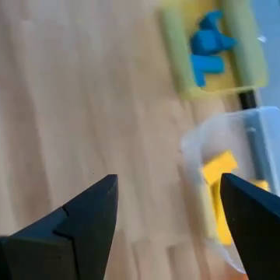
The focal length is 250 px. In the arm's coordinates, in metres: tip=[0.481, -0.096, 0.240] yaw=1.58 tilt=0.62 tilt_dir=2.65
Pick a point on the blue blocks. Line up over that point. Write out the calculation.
Blue blocks: at (208, 45)
Going straight down, the gripper lands at: (97, 184)
Offset right in the image ≈ 0.157 m
Offset up in the image ≈ 0.214 m
Image right, in the arm's axes = (cos(yaw), sin(yaw)) = (cos(1.58), sin(1.58)) = (-0.009, 1.000)
Image up, in the arm's axes = (-sin(yaw), cos(yaw)) = (-1.000, -0.009)
Move = offset right × image right + offset up × image up = 0.157 × (-0.009, 1.000) + 0.214 × (-1.000, -0.009) = (-0.215, 0.155) m
New position = tip + move = (0.481, -0.096) + (-0.215, 0.155) = (0.266, 0.059) m
Distance to move = √((-0.215)² + 0.155²) = 0.265 m
Lined up before the move (within 0.02 m)? 0.265 ≥ 0.02, so no
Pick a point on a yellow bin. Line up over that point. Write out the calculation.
Yellow bin: at (249, 46)
Going straight down, the gripper lands at: (97, 184)
Offset right in the image ≈ 0.229 m
Offset up in the image ≈ 0.220 m
Image right, in the arm's axes = (cos(yaw), sin(yaw)) = (cos(1.58), sin(1.58)) = (-0.009, 1.000)
Image up, in the arm's axes = (-sin(yaw), cos(yaw)) = (-1.000, -0.009)
Move = offset right × image right + offset up × image up = 0.229 × (-0.009, 1.000) + 0.220 × (-1.000, -0.009) = (-0.222, 0.227) m
New position = tip + move = (0.481, -0.096) + (-0.222, 0.227) = (0.259, 0.131) m
Distance to move = √((-0.222)² + 0.227²) = 0.318 m
Lined up before the move (within 0.02 m)? 0.318 ≥ 0.02, so no
